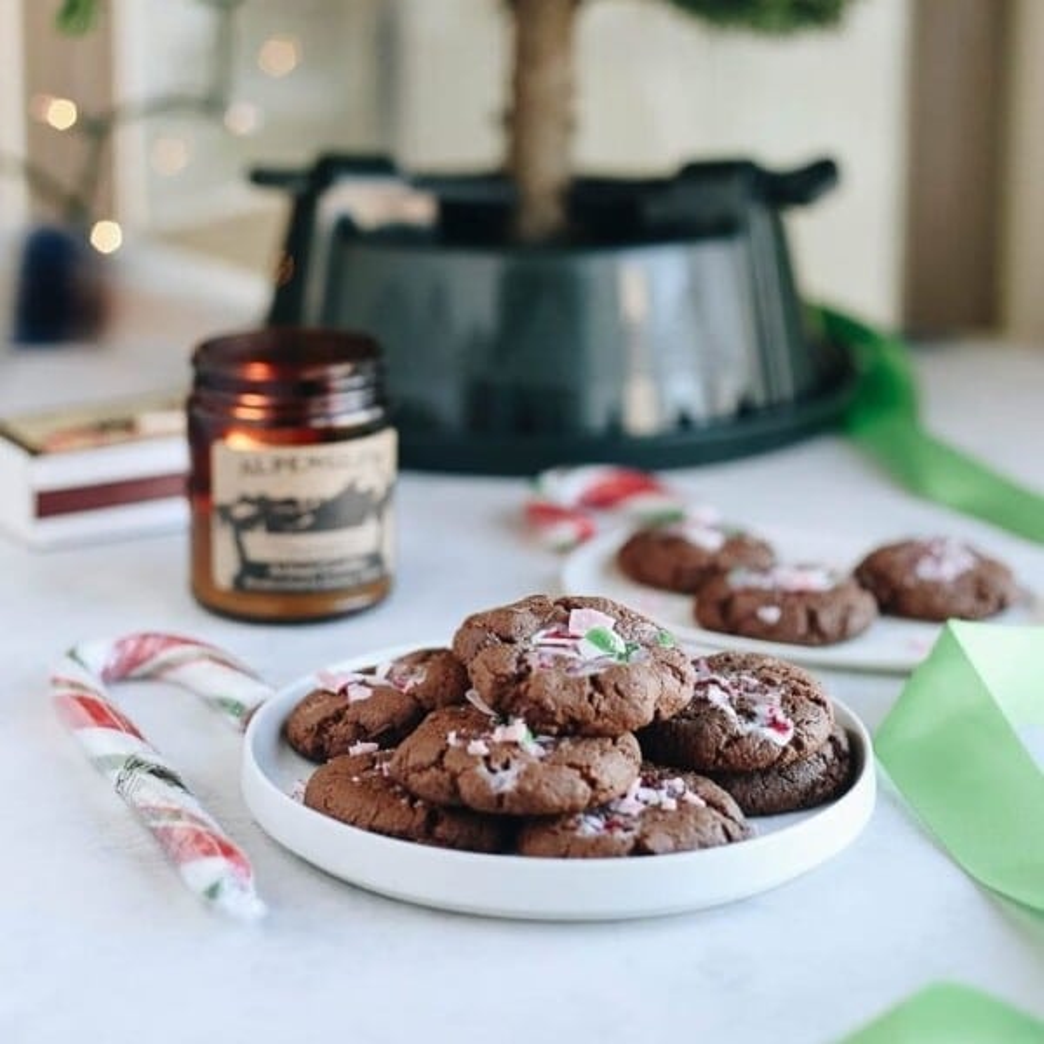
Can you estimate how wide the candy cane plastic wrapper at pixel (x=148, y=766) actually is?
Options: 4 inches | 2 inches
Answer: 2 inches
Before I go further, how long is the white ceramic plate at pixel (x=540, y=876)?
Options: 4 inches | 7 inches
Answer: 7 inches
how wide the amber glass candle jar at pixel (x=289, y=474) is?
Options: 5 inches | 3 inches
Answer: 3 inches
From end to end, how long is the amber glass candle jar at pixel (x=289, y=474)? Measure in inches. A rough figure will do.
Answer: 4 inches
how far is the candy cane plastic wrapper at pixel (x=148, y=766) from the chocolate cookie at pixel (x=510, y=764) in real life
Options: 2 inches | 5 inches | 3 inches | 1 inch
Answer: 5 inches
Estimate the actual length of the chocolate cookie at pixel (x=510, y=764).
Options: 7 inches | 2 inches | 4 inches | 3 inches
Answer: 3 inches
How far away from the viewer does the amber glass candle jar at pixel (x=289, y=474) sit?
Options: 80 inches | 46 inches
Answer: 46 inches
